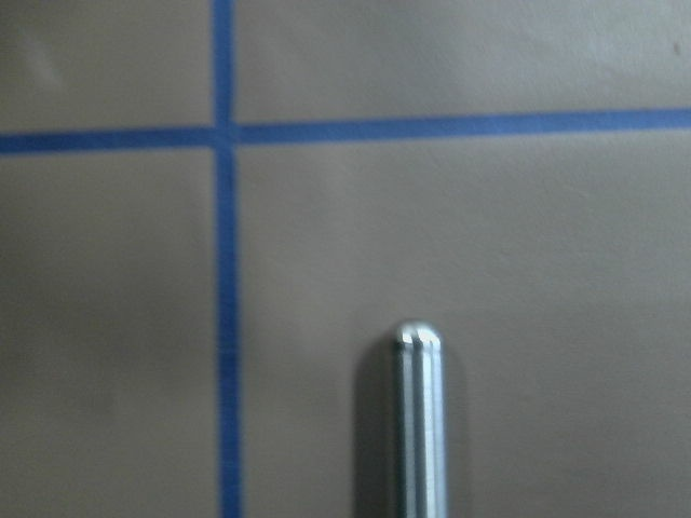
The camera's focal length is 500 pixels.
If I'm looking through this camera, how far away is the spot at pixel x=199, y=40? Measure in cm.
22.1 centimeters.
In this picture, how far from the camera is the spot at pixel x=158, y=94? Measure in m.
0.219 meters.
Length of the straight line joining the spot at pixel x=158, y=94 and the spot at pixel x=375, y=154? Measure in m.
0.098 meters.
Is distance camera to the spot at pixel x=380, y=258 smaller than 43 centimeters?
Yes.
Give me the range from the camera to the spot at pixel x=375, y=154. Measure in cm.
22.0 centimeters.
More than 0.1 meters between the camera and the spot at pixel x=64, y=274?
Yes.
